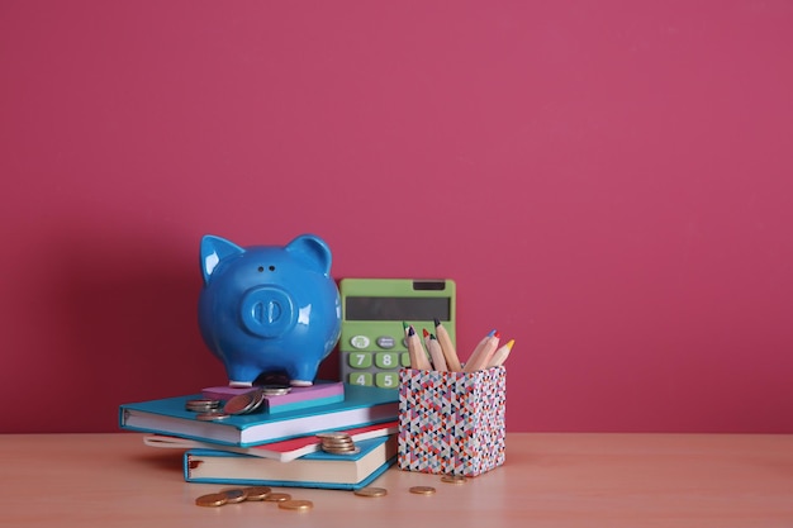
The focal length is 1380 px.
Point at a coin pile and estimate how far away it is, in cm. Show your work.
Position in the image: (253, 496)
Edge pixels: (195, 499), (313, 503)
Size in pixels = sqrt((313 - 195)^2 + (503 - 499)^2) = 118 px
Real size: about 8.9 cm
Distance from the camera = focal length * real size / size in pixels = 1380 * 8.9 / 118 = 104.1 cm
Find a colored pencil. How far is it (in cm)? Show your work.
Position in the image: (447, 347)
Edge pixels: (436, 319), (457, 371)
Size in pixels = sqrt((457 - 436)^2 + (371 - 319)^2) = 56 px
Real size: about 4.7 cm
Distance from the camera = focal length * real size / size in pixels = 1380 * 4.7 / 56 = 115.8 cm
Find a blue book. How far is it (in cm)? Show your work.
Position in the image: (261, 422)
Edge pixels: (119, 424), (398, 412)
Size in pixels = sqrt((398 - 119)^2 + (424 - 412)^2) = 279 px
Real size: about 22.8 cm
Distance from the camera = focal length * real size / size in pixels = 1380 * 22.8 / 279 = 112.8 cm
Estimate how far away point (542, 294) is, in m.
1.344
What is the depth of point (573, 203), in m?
1.346
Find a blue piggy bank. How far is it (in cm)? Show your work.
Position in the image: (269, 308)
Edge pixels: (209, 234), (314, 376)
Size in pixels = sqrt((314 - 209)^2 + (376 - 234)^2) = 177 px
Real size: about 15.2 cm
Distance from the camera = focal length * real size / size in pixels = 1380 * 15.2 / 177 = 118.5 cm
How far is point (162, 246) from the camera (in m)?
1.332
